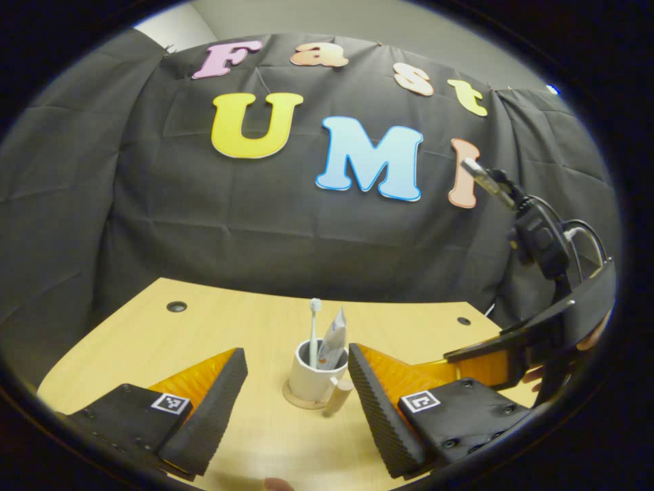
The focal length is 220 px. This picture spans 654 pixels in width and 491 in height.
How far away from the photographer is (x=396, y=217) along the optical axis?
0.799 meters

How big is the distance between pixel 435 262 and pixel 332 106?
32.97 inches

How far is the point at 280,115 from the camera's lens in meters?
0.701

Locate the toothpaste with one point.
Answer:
[334, 337]

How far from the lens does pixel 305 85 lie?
0.675m

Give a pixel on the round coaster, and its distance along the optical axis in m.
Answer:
(298, 401), 0.293 m

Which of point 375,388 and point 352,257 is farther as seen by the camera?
point 352,257

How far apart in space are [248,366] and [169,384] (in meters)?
0.359

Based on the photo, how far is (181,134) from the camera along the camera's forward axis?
65.1 centimetres

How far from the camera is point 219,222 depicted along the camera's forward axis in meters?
0.748

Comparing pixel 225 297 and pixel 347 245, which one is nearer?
pixel 225 297

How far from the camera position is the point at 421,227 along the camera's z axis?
812mm

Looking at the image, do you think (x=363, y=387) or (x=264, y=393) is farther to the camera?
(x=264, y=393)

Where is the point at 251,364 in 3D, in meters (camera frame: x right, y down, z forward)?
(-0.147, 0.278, 0.365)

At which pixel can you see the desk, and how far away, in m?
(216, 331), 0.442 m

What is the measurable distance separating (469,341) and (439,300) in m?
0.378

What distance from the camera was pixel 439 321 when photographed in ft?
2.157

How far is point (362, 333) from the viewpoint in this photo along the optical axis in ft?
1.825

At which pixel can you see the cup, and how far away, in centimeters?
(315, 372), 26.7 centimeters

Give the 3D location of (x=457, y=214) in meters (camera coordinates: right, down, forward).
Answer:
(0.564, -0.150, 0.808)

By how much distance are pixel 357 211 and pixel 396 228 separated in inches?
6.72
